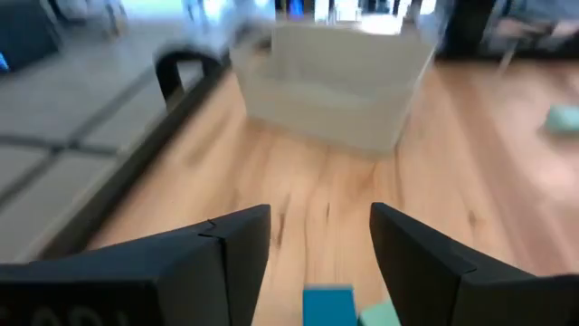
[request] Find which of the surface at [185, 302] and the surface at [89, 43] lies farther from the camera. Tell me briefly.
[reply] The surface at [89, 43], by depth.
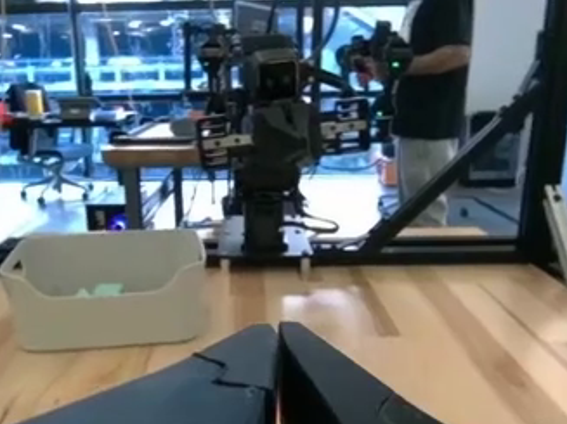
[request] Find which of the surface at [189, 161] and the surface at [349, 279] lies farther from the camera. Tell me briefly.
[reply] The surface at [189, 161], by depth.
